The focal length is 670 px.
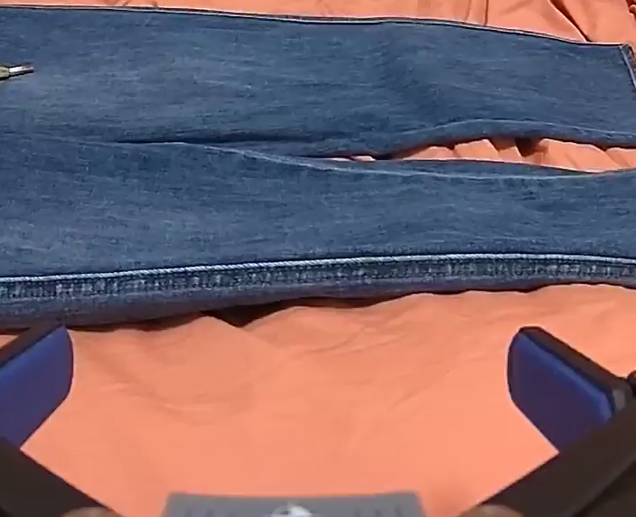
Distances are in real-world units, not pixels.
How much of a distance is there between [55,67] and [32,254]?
0.260 m

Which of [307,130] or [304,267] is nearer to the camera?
[304,267]

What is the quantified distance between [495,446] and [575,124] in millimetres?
407

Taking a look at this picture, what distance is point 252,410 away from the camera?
243 mm

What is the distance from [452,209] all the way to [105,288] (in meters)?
0.221

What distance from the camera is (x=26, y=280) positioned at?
300 millimetres

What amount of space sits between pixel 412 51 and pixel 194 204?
11.09 inches

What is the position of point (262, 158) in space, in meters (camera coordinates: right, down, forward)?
(-0.039, -0.070, 0.469)

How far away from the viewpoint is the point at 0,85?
0.534 meters

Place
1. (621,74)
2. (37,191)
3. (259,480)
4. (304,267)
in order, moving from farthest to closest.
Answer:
(621,74) → (37,191) → (304,267) → (259,480)

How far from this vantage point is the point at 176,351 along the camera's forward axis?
29.3 cm

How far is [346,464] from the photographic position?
0.739ft

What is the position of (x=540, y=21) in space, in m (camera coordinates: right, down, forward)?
(0.242, -0.250, 0.663)

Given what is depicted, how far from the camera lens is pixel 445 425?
235mm

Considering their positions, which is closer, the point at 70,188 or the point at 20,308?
the point at 20,308

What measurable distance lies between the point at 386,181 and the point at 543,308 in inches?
8.10

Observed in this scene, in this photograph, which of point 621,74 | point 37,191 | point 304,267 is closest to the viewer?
point 304,267

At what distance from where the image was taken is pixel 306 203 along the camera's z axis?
0.446 metres

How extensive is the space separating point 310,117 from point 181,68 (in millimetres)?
136

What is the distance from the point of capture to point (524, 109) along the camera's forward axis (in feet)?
1.821

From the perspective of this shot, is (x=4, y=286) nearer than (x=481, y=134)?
Yes

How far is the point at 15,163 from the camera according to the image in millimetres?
434

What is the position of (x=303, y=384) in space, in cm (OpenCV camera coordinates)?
(-0.5, 4.8, 25.1)
